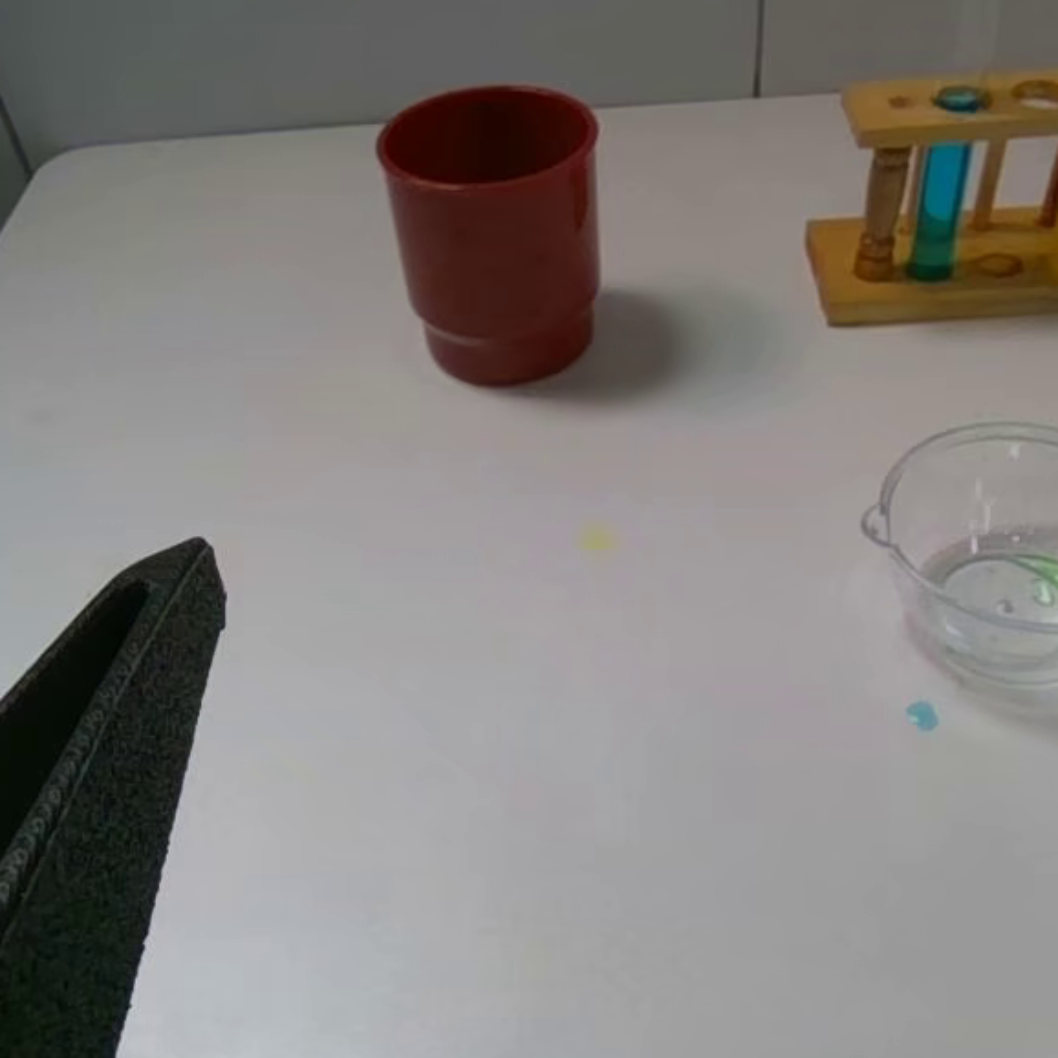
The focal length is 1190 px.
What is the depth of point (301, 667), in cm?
38.2
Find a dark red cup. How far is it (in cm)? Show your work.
Location: (485, 149)
Opposite edges: (485, 86), (492, 383)
Size in the image = sqrt((492 - 485)^2 + (383 - 86)^2) = 297 px
Real size ≈ 11.3 cm
Distance = focal length * real size / size in the image = 1190 * 11.3 / 297 = 45.3 cm
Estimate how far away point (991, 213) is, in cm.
51.6
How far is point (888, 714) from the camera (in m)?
0.358
